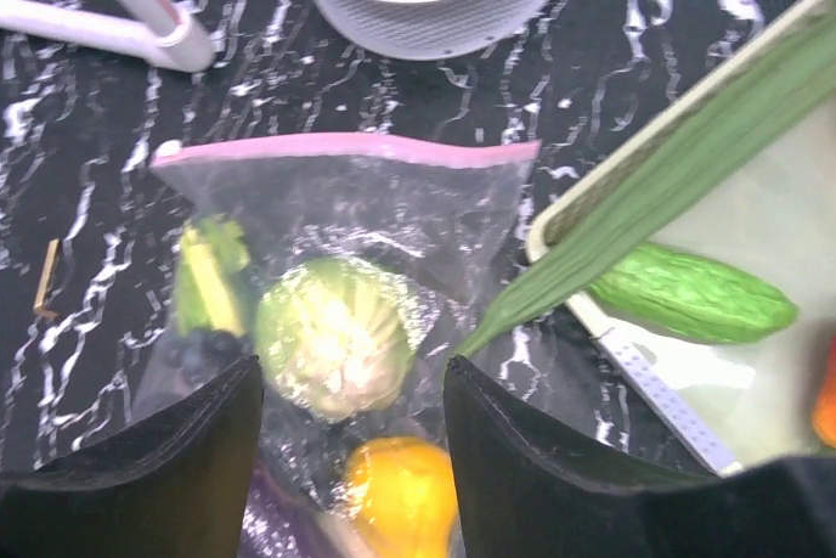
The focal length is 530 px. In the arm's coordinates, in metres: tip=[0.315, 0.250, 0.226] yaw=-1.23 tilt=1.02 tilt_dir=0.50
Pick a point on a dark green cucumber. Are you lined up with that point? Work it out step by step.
Dark green cucumber: pixel (673, 288)
Spot straight below the gripper: (426, 365)
Error right in the image ≈ 0.141 m
Error up in the image ≈ 0.041 m
Image right, in the arm's axes = (cos(yaw), sin(yaw)) = (cos(-1.23), sin(-1.23)) = (0.334, -0.942)
Image up, in the arm's axes = (-sin(yaw), cos(yaw)) = (0.942, 0.334)
Move = error right · image right + error up · image up = 0.141 · (0.334, -0.942) + 0.041 · (0.942, 0.334) = (0.086, -0.119) m
Target = tip + move = (0.315, 0.250) + (0.086, -0.119) = (0.401, 0.131) m
Length of the move = √(0.086² + (-0.119)²) = 0.147 m
Lined up (within 0.02 m)? 0.147 ≥ 0.02, so no
